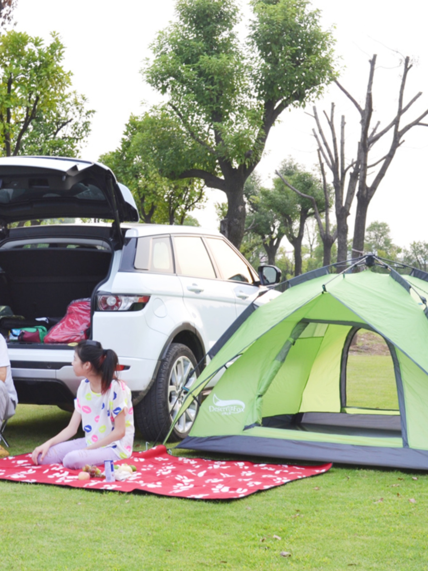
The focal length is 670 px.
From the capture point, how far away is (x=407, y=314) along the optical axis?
535cm

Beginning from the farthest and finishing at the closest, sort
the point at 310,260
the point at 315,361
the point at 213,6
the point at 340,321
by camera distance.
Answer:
1. the point at 310,260
2. the point at 213,6
3. the point at 315,361
4. the point at 340,321

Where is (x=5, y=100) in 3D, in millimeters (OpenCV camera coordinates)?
(-3972, -3516, 12750)

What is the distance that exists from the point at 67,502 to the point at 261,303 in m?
3.80

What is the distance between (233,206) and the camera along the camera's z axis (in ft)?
70.6

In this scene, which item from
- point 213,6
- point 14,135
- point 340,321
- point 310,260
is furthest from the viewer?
point 310,260

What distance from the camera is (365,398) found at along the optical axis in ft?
28.9

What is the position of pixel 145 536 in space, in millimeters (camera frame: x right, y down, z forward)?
(-349, 1277, 3400)

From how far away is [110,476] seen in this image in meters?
4.55

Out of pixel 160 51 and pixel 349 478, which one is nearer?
pixel 349 478

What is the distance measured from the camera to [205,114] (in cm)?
2216

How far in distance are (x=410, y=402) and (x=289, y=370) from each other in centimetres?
184

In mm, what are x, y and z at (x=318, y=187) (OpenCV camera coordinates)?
(6579, -6153, 42062)

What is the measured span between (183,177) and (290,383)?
58.5 feet

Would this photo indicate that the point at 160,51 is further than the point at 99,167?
Yes

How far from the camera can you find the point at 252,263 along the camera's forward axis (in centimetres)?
6378

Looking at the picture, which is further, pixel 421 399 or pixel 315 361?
pixel 315 361

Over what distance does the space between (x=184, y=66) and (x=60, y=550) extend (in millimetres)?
20803

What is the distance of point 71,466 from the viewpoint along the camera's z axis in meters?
4.93

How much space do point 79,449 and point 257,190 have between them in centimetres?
4507

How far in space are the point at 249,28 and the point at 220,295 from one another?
1809cm

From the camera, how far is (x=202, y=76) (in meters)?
22.3

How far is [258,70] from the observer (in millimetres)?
21922
